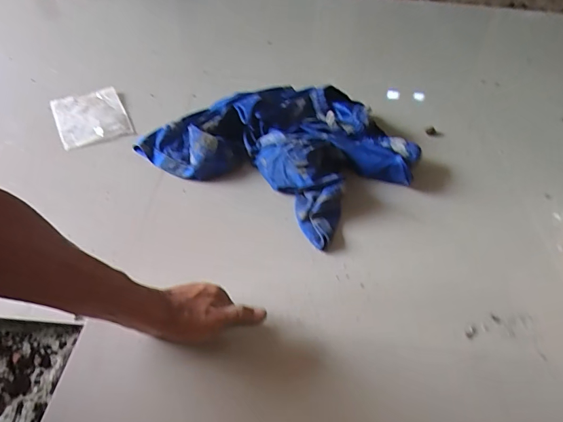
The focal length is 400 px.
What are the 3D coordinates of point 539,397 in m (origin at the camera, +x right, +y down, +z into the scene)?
(0.295, 0.213, 0.457)

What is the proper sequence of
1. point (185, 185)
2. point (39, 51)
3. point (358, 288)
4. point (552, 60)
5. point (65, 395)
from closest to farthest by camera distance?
point (65, 395) < point (358, 288) < point (185, 185) < point (552, 60) < point (39, 51)

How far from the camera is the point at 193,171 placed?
65.2 centimetres

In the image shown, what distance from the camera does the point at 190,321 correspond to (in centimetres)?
39.6

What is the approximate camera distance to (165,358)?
41.7 cm

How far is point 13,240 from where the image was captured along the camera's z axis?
32.0 cm

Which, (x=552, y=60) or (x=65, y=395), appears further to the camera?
(x=552, y=60)

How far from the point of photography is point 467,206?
0.669m

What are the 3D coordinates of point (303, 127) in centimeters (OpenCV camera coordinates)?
(3.9, -14.3, 68.9)

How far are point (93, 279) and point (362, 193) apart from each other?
0.425 metres

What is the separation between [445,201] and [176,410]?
514mm

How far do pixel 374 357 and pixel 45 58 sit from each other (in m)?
1.206

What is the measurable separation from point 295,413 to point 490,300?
0.992ft

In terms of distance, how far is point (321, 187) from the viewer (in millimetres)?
607

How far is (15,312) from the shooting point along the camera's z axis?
465 millimetres

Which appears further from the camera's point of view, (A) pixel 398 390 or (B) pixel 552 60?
(B) pixel 552 60

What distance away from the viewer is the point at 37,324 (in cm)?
48.4

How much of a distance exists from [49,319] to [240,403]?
24.4cm

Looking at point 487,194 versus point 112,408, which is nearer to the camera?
point 112,408

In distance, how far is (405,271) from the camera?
54.6 centimetres

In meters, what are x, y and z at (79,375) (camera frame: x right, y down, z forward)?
(-0.203, 0.166, 0.403)

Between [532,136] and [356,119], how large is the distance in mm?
383

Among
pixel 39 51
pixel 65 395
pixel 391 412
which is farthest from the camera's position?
pixel 39 51
